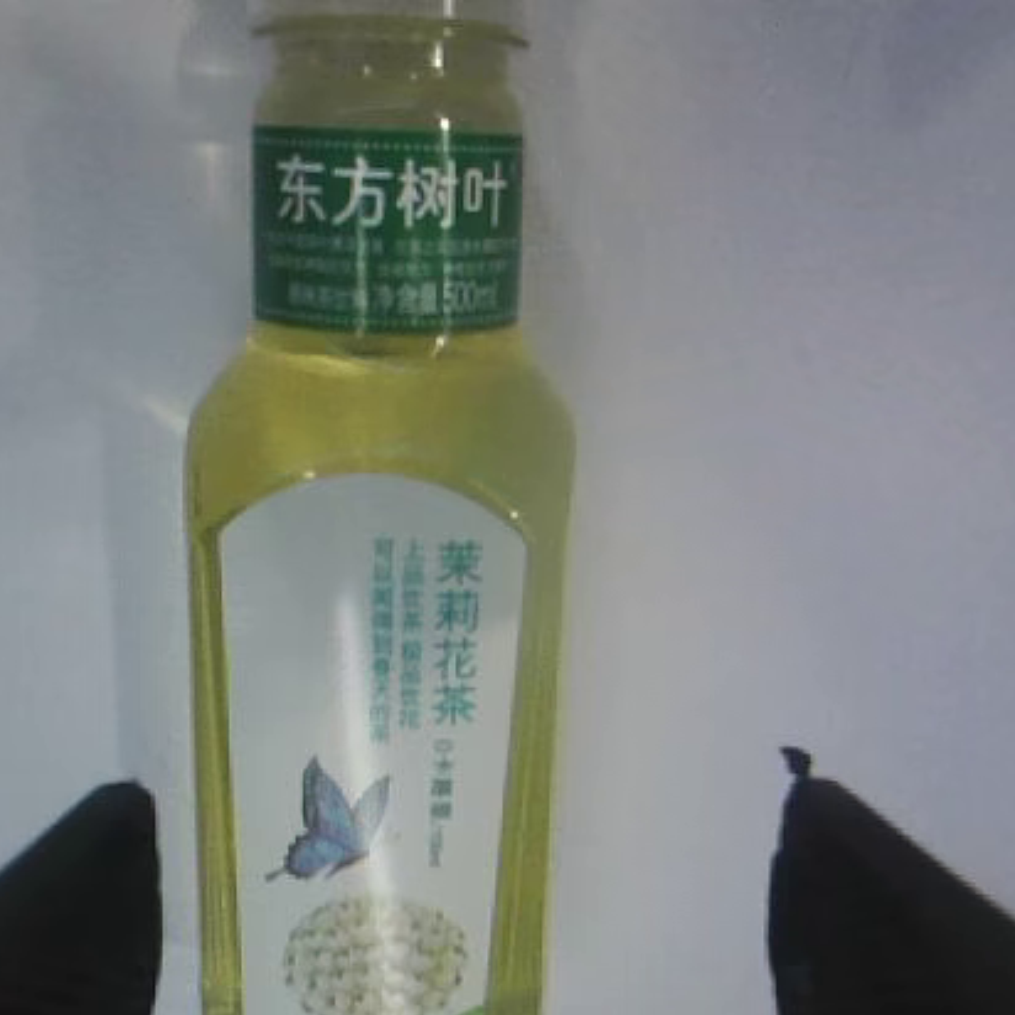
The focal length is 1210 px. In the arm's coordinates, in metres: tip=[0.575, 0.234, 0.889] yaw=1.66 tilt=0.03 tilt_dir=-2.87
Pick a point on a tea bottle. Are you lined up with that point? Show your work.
Tea bottle: pixel (375, 614)
Going straight down, the gripper lands at: (465, 649)
Error right in the picture ≈ -0.013 m
Error up in the picture ≈ 0.005 m
Picture right, in the arm's axes = (cos(yaw), sin(yaw)) = (cos(1.66), sin(1.66)) = (-0.089, 0.996)
Picture up, in the arm's axes = (-sin(yaw), cos(yaw)) = (-0.996, -0.089)
Move = error right × picture right + error up × picture up = -0.013 × (-0.089, 0.996) + 0.005 × (-0.996, -0.089) = (-0.004, -0.013) m
Target = tip + move = (0.575, 0.234) + (-0.004, -0.013) = (0.571, 0.221) m
Distance to move = √((-0.004)² + (-0.013)²) = 0.014 m
Lined up (within 0.02 m)? 0.014 < 0.02, so yes
